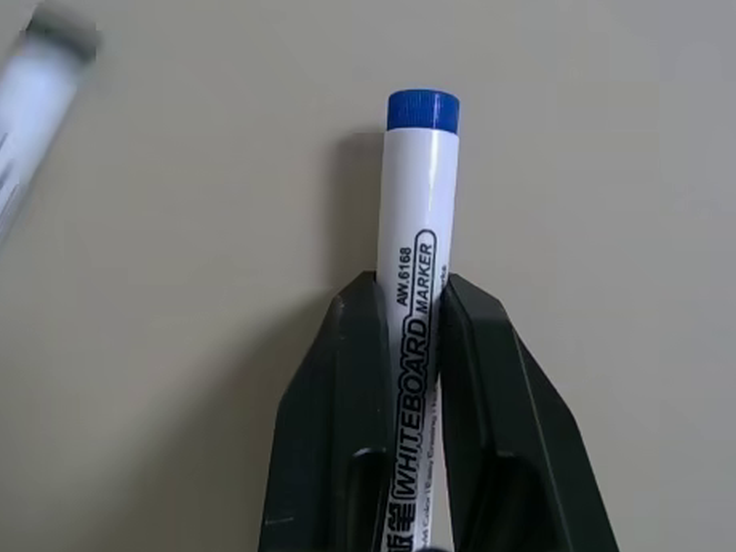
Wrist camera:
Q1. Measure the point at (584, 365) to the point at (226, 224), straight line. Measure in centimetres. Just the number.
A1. 8.5

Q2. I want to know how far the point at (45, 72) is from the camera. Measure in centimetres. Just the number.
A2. 12.7

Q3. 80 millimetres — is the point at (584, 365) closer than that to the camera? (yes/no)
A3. no

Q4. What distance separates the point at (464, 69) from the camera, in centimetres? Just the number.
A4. 14.2

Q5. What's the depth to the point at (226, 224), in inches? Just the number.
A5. 5.5

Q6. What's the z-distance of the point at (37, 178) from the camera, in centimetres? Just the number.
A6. 13.7

